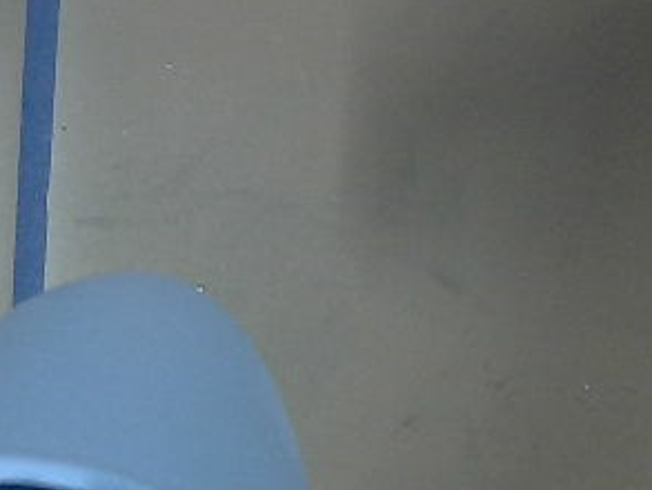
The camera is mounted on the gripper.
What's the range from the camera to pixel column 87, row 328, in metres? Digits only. 0.168
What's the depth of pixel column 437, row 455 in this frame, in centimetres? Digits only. 33.6
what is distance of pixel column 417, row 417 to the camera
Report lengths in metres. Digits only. 0.332
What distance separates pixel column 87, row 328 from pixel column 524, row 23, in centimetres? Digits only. 17.9
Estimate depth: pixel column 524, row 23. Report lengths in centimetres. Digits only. 29.9
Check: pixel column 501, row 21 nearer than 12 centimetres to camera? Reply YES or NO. NO
